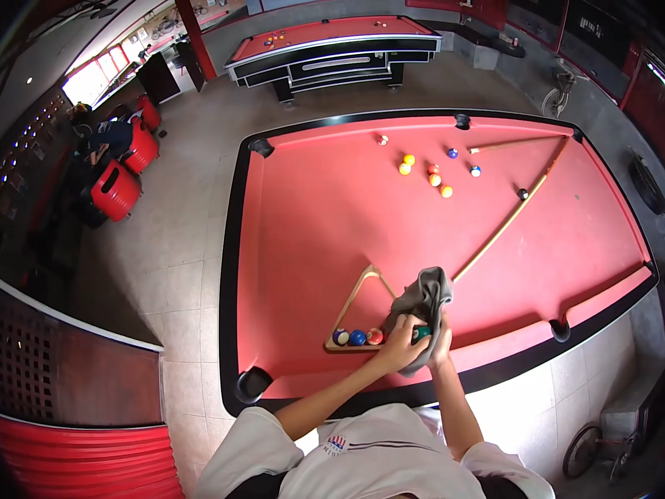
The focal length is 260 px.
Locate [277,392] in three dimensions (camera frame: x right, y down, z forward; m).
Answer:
(-0.156, 0.396, 0.617)

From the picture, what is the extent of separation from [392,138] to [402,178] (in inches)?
9.13

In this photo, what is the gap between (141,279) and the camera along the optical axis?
5.669 feet

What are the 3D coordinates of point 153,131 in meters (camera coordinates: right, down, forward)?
(-2.422, -1.603, 2.550)

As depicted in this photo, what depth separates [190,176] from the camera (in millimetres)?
2232

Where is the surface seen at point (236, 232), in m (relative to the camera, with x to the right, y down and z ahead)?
(-0.343, -0.061, 0.865)

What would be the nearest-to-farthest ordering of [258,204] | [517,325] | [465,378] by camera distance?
[465,378]
[517,325]
[258,204]

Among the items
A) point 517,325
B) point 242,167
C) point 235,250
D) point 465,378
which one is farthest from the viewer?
point 242,167

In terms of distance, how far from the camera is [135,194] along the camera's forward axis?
7.229 ft

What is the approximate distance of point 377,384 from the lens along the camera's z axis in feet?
1.892

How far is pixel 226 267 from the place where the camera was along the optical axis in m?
0.808

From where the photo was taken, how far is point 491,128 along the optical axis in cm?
94.1

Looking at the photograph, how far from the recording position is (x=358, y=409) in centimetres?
53.3

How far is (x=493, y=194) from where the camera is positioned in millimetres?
829

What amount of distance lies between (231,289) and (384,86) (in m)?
2.529

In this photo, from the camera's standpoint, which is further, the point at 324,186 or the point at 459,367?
the point at 324,186

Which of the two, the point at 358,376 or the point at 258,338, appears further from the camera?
the point at 258,338

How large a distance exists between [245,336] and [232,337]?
1.75 inches

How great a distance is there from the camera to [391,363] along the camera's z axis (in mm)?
425

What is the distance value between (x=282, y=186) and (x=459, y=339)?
0.814m

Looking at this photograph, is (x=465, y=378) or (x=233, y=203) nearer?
(x=465, y=378)

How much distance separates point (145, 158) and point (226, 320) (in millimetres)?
2894

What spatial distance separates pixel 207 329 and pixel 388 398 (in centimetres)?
139.0
